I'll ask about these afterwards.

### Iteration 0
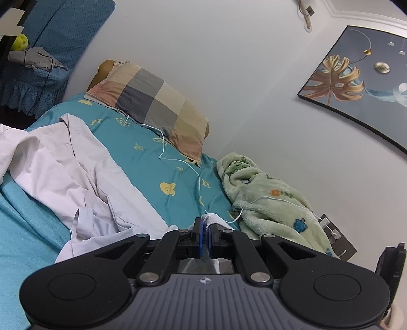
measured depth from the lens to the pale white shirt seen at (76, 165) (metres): 0.318
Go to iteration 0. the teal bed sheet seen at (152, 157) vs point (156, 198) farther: teal bed sheet seen at (152, 157)

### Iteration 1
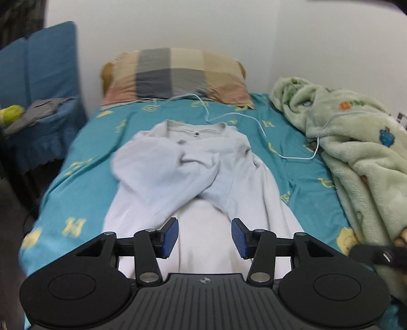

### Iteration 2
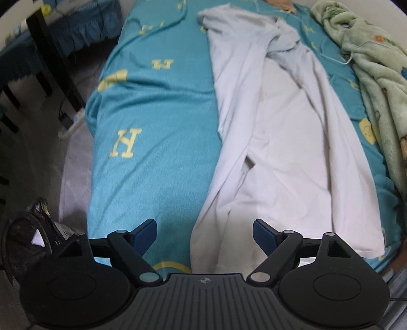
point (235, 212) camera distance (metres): 0.209
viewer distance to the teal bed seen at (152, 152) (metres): 0.244
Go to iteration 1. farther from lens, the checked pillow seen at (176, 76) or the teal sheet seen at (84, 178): checked pillow

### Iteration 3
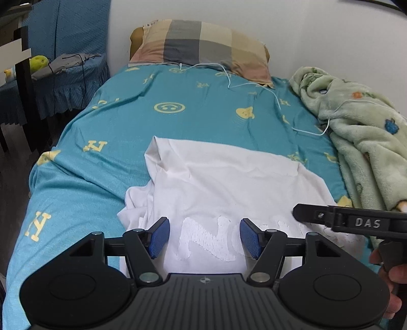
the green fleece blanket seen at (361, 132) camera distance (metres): 0.352
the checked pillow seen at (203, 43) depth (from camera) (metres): 0.799
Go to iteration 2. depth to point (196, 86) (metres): 0.278
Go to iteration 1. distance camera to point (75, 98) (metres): 0.829
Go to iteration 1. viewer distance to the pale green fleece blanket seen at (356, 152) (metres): 0.340
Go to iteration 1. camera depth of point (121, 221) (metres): 0.264
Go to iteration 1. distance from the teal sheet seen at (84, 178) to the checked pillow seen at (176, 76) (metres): 0.683
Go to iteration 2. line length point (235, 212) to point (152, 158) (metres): 0.125
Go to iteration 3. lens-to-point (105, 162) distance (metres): 0.277
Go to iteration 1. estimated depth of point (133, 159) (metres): 0.361
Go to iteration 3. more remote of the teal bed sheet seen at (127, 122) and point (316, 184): teal bed sheet seen at (127, 122)
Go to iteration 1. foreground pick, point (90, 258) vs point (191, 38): point (90, 258)
